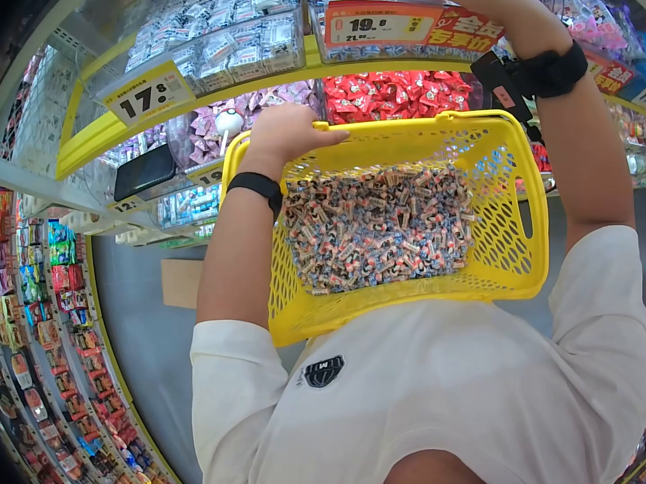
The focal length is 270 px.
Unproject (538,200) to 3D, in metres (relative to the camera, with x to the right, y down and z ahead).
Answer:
(0.339, -0.068, 0.332)

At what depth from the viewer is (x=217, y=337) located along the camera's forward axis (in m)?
0.23

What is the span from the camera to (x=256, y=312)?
268 mm

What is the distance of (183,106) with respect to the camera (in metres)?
0.23

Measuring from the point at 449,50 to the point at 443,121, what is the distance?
0.437 ft

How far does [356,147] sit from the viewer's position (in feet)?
1.34

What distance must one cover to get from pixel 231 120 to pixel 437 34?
0.32 meters

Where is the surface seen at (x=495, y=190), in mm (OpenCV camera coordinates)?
(323, -101, 437)

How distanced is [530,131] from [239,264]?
32.5 centimetres

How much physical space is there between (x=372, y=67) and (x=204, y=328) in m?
0.32

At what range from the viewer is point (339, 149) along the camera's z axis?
416mm

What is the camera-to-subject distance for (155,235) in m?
0.87

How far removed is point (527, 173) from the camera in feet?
1.11

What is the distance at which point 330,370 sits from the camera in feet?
0.72

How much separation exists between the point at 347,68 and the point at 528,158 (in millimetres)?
316

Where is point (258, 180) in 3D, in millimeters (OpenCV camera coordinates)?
(-76, -71, 309)

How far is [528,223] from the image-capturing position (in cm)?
36.4

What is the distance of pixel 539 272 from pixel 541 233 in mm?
67
